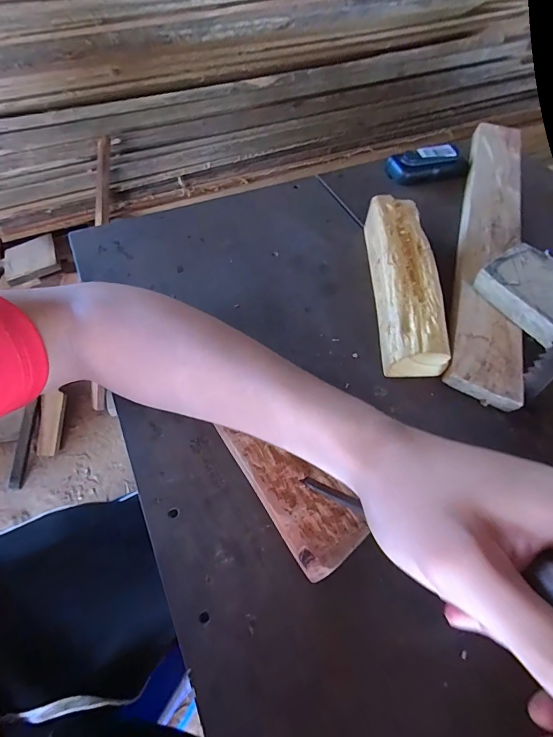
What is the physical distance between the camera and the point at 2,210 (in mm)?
1065

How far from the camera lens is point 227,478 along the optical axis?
0.294 m

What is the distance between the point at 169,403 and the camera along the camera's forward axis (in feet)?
0.914

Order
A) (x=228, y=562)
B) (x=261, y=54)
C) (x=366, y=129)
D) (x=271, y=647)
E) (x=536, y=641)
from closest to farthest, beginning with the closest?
(x=536, y=641), (x=271, y=647), (x=228, y=562), (x=261, y=54), (x=366, y=129)

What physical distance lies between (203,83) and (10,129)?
55.2cm

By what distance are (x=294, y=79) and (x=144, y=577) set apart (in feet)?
4.346

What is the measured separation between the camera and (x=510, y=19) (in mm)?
1221

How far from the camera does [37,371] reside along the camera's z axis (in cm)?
23.8

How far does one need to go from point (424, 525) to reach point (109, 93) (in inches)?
53.85

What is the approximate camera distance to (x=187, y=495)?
28.5cm

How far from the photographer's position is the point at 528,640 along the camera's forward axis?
0.111 m

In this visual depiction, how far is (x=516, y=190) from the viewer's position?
0.468 m

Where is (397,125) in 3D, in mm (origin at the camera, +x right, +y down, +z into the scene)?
(407, -815, 1288)

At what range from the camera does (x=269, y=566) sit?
262 mm

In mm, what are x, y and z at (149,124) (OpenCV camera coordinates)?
(-380, -728, 1145)

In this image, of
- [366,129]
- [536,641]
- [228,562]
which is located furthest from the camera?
[366,129]

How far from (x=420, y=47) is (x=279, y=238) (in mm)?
1235

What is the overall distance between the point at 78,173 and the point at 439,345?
1.193m

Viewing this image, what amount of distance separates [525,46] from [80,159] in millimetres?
1488

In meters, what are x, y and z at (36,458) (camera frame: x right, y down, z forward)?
(-0.636, 0.238, 1.016)

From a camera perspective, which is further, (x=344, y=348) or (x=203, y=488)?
(x=344, y=348)

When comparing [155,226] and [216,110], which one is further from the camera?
[216,110]

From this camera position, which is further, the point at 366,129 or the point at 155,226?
the point at 366,129
